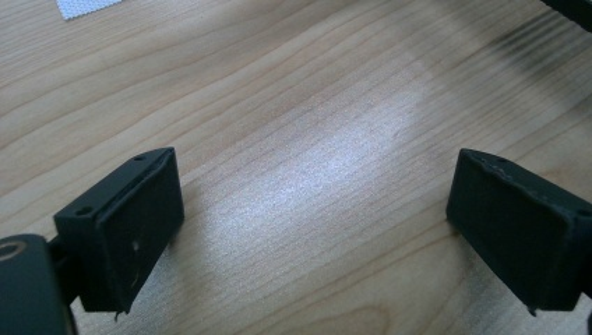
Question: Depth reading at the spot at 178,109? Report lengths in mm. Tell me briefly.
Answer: Roughly 117 mm.

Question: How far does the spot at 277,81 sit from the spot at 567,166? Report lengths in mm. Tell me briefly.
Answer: It's about 113 mm.

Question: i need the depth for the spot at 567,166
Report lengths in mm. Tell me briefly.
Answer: It's about 110 mm away.

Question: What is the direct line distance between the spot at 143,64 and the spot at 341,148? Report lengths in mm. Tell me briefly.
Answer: It comes to 89 mm.

